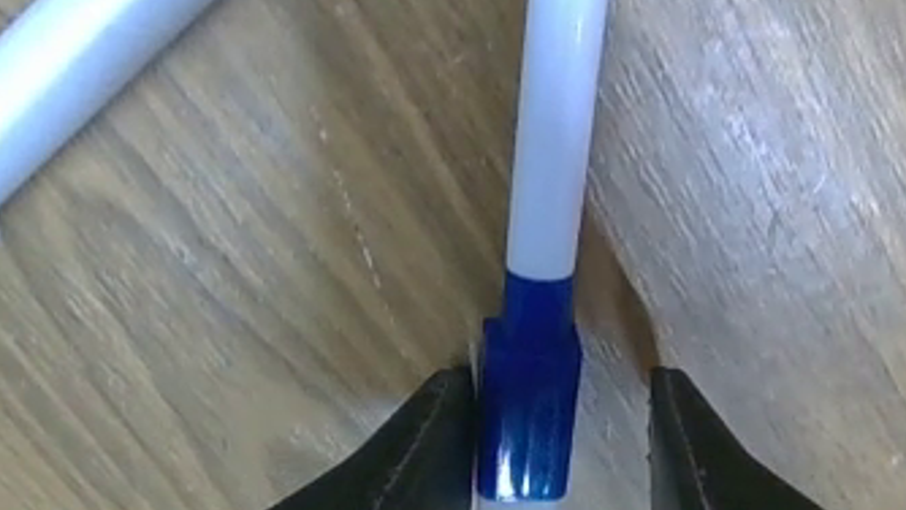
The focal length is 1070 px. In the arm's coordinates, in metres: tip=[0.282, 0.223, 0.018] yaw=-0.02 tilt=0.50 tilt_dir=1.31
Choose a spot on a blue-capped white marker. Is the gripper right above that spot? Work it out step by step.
Blue-capped white marker: pixel (530, 367)
Spot straight below the gripper: (557, 393)
Error right in the image ≈ -0.003 m
Error up in the image ≈ 0.008 m
Image right, in the arm's axes = (cos(yaw), sin(yaw)) = (cos(-0.02), sin(-0.02)) = (1.000, -0.020)
Image up, in the arm's axes = (-sin(yaw), cos(yaw)) = (0.020, 1.000)
Move = error right * image right + error up * image up = -0.003 * (1.000, -0.020) + 0.008 * (0.020, 1.000) = (-0.003, 0.008) m
Goal = tip + move = (0.282, 0.223) + (-0.003, 0.008) = (0.279, 0.231) m
Length of the move = sqrt((-0.003)^2 + 0.008^2) = 0.009 m
Lined up (within 0.02 m)? 0.009 < 0.02, so yes
